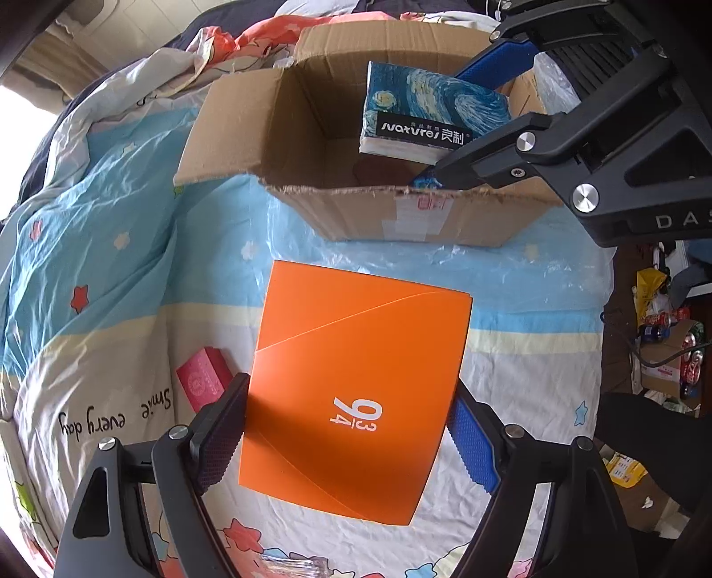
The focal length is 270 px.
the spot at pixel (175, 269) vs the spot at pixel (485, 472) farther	The spot at pixel (175, 269).
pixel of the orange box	(356, 387)
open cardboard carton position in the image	(401, 218)
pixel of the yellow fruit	Yellow fruit not found.
